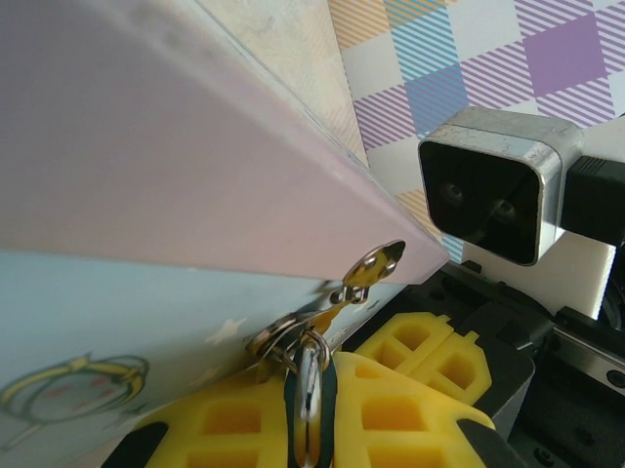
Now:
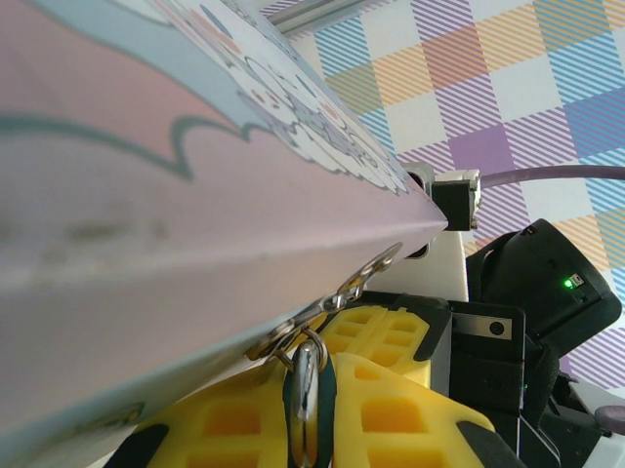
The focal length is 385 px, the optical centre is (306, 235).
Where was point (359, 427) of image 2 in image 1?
on the gripper
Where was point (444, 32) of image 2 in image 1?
out of view
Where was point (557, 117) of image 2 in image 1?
out of view
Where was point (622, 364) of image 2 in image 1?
out of view
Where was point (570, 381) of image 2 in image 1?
out of view
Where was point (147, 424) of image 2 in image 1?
on the gripper
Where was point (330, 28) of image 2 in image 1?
out of view
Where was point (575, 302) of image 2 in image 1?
out of view
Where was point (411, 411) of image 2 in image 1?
on the gripper
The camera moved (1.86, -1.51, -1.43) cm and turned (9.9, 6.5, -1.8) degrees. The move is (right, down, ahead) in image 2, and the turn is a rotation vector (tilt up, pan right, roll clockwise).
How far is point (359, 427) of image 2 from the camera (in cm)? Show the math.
In image 1: it moves with the camera, so can't triangulate
Depth ≈ 6.1 cm
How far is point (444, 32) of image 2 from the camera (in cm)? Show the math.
In image 1: out of view, so can't triangulate
Depth ≈ 65.0 cm
